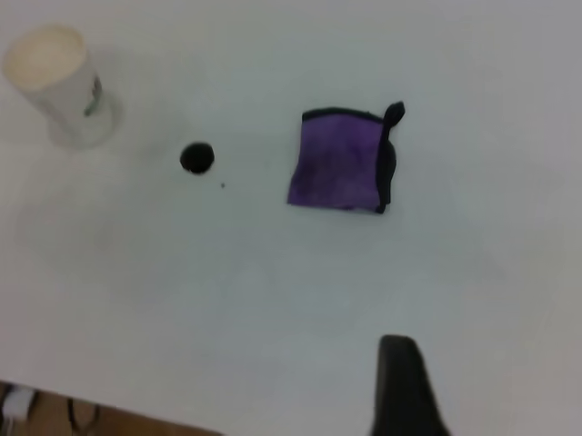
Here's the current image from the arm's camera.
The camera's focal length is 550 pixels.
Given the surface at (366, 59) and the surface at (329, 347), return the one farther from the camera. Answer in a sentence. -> The surface at (366, 59) is more distant.
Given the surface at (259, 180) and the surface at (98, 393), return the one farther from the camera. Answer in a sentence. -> The surface at (259, 180) is more distant.
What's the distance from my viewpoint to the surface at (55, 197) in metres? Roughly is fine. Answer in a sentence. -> It's roughly 0.60 meters from the lens.
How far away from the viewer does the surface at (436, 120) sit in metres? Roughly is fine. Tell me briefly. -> Depth: 0.62 meters.
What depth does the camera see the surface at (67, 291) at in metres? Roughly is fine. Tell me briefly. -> 0.55 meters, roughly.
